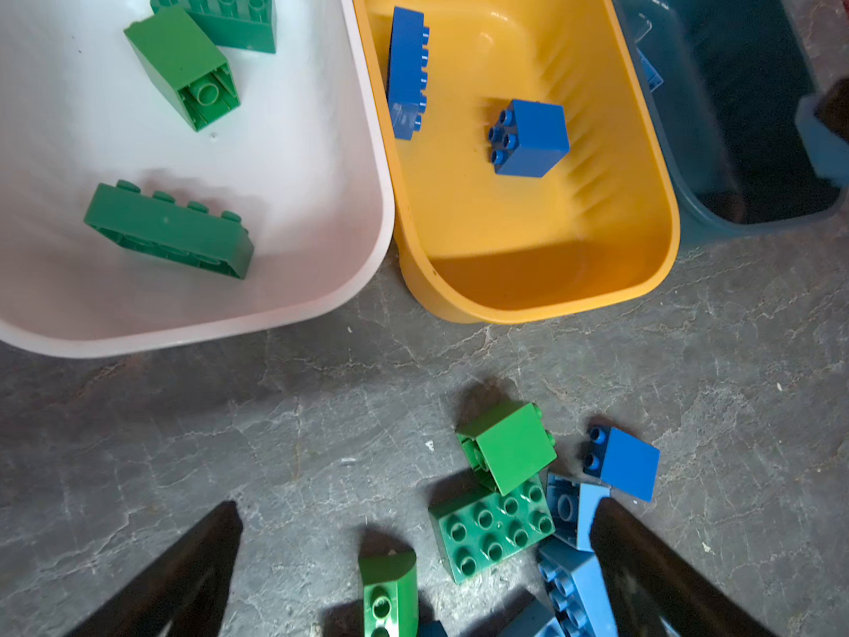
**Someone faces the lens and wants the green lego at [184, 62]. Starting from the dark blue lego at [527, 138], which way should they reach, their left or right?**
right

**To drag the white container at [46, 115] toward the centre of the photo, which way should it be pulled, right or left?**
right

